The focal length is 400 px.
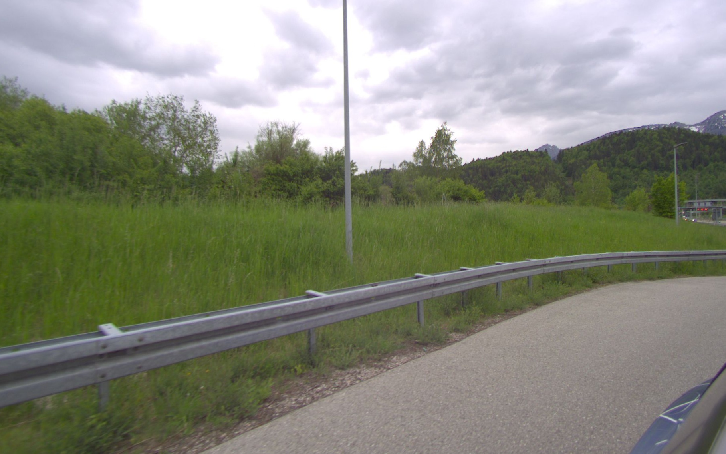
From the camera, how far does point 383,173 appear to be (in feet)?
63.7

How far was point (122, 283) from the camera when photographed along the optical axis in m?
5.17

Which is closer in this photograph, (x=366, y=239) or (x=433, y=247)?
(x=366, y=239)

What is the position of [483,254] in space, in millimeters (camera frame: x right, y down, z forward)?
(3324, 737, 11094)

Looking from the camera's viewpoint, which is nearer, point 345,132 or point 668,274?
point 345,132

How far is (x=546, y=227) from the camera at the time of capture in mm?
15126

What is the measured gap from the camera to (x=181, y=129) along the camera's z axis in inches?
565

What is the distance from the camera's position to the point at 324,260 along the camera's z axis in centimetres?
750

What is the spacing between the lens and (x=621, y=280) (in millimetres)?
10264

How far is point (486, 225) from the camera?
43.0 feet

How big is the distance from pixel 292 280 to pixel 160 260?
6.66ft

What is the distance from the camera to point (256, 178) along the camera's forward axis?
15.3 m

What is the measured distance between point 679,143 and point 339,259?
31.4 metres

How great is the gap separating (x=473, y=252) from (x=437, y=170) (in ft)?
125

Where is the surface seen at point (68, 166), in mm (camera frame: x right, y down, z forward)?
(-7540, -1483, 9966)

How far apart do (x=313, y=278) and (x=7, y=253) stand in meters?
4.14

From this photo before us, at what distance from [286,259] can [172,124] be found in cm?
1021

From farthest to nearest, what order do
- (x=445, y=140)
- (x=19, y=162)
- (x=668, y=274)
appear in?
(x=445, y=140) > (x=668, y=274) > (x=19, y=162)

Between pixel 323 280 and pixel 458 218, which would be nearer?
pixel 323 280

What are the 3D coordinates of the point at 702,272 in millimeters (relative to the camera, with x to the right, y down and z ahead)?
(10806, 1397, 12927)

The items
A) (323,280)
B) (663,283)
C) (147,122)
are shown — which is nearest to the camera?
(323,280)

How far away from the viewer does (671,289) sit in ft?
30.2

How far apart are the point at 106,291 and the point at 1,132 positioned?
11044 mm
